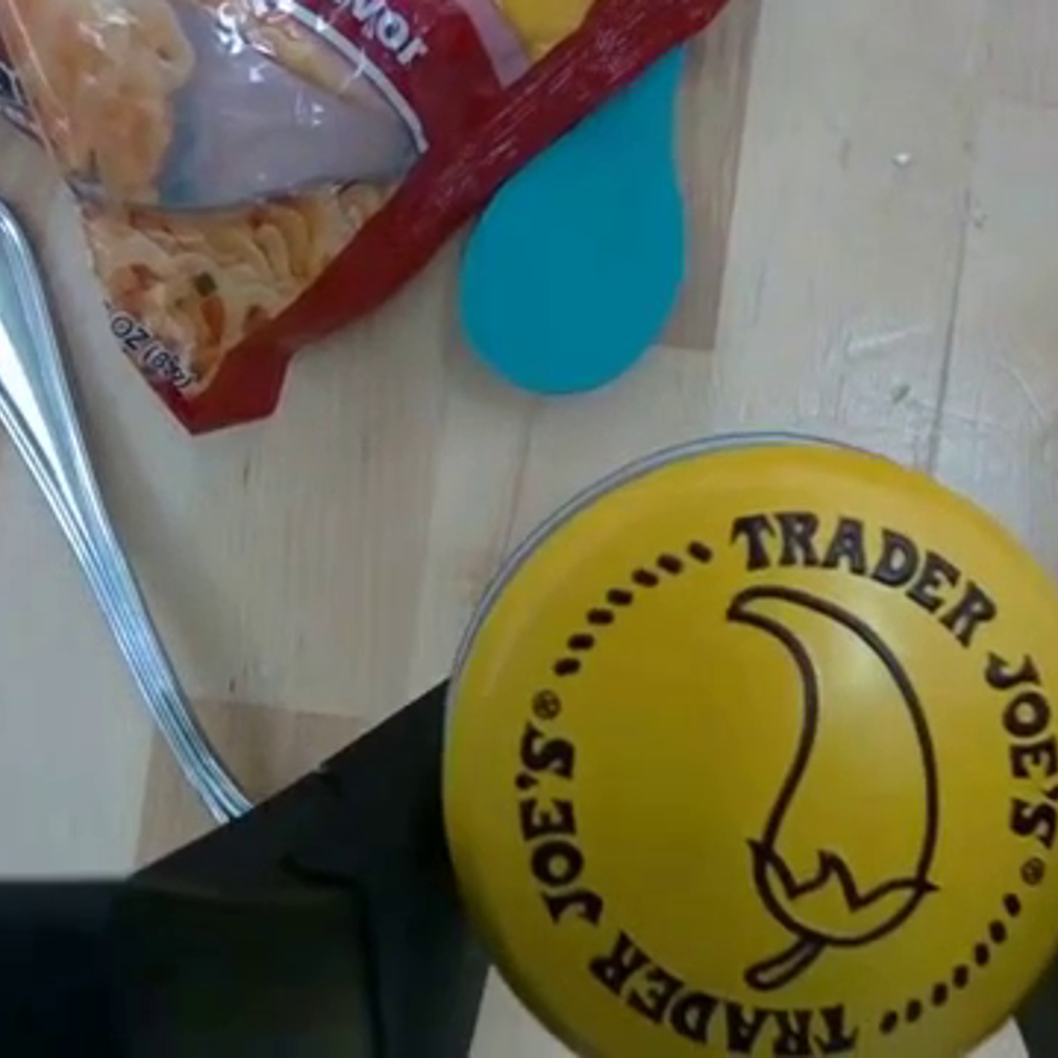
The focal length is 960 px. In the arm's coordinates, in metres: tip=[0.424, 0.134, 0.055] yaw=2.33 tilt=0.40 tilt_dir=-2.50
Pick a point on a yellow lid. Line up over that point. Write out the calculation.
Yellow lid: pixel (777, 783)
Where the gripper would land: (736, 694)
Offset right in the picture ~ -0.004 m
Offset up in the picture ~ -0.001 m
Picture right, in the arm's axes = (cos(yaw), sin(yaw)) = (cos(2.33), sin(2.33)) = (-0.688, 0.725)
Picture up, in the arm's axes = (-sin(yaw), cos(yaw)) = (-0.725, -0.688)
Move = offset right * picture right + offset up * picture up = -0.004 * (-0.688, 0.725) + (-0.001) * (-0.725, -0.688) = (0.003, -0.002) m
New position = tip + move = (0.424, 0.134) + (0.003, -0.002) = (0.427, 0.132) m
Length of the move = sqrt(0.003**2 + (-0.002)**2) = 0.004 m
Lined up before the move (within 0.02 m)? 0.004 < 0.02, so yes
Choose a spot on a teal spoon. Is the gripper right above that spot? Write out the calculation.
Teal spoon: pixel (574, 248)
Where the gripper would land: (736, 694)
Offset right in the picture ~ -0.020 m
Offset up in the picture ~ 0.069 m
Picture right, in the arm's axes = (cos(yaw), sin(yaw)) = (cos(2.33), sin(2.33)) = (-0.688, 0.725)
Picture up, in the arm's axes = (-sin(yaw), cos(yaw)) = (-0.725, -0.688)
Move = offset right * picture right + offset up * picture up = -0.020 * (-0.688, 0.725) + 0.069 * (-0.725, -0.688) = (-0.036, -0.062) m
New position = tip + move = (0.424, 0.134) + (-0.036, -0.062) = (0.388, 0.072) m
Length of the move = sqrt((-0.036)**2 + (-0.062)**2) = 0.072 m
Lined up (within 0.02 m)? 0.072 >= 0.02, so no
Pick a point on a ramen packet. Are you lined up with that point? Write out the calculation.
Ramen packet: pixel (280, 133)
Where the gripper would land: (736, 694)
Offset right in the picture ~ -0.059 m
Offset up in the picture ~ 0.074 m
Picture right, in the arm's axes = (cos(yaw), sin(yaw)) = (cos(2.33), sin(2.33)) = (-0.688, 0.725)
Picture up, in the arm's axes = (-sin(yaw), cos(yaw)) = (-0.725, -0.688)
Move = offset right * picture right + offset up * picture up = -0.059 * (-0.688, 0.725) + 0.074 * (-0.725, -0.688) = (-0.013, -0.094) m
New position = tip + move = (0.424, 0.134) + (-0.013, -0.094) = (0.411, 0.040) m
Length of the move = sqrt((-0.013)**2 + (-0.094)**2) = 0.095 m
Lined up (within 0.02 m)? 0.095 >= 0.02, so no
